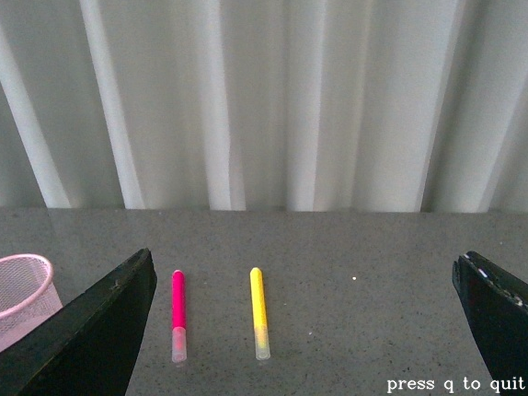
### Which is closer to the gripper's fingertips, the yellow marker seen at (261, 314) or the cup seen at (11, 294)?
yellow marker

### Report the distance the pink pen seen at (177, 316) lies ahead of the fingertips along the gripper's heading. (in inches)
8.6

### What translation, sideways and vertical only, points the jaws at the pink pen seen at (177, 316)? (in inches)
left 4.6 and down 11.4

